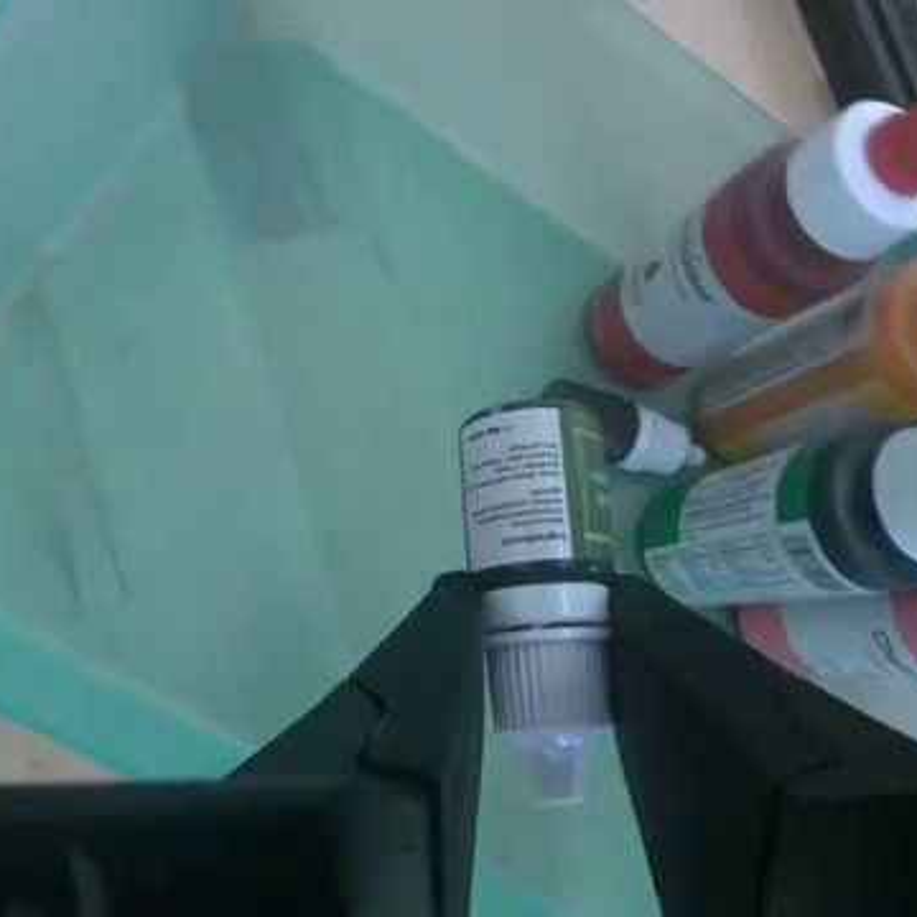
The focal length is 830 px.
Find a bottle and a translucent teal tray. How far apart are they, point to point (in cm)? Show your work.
Bottle: at (785, 238), depth ~ 16.9 cm
Translucent teal tray: at (67, 383), depth ~ 19.1 cm
Offset across the image ~ 16.0 cm
Depth offset = 19.1 - 16.9 = 2.2 cm
Distance = sqrt(offset across the image**2 + depth offset**2) = sqrt(16.0**2 + 2.2**2) = 16.2 cm
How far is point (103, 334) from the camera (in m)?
0.195
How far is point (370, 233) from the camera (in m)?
0.224
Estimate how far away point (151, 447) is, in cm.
19.4
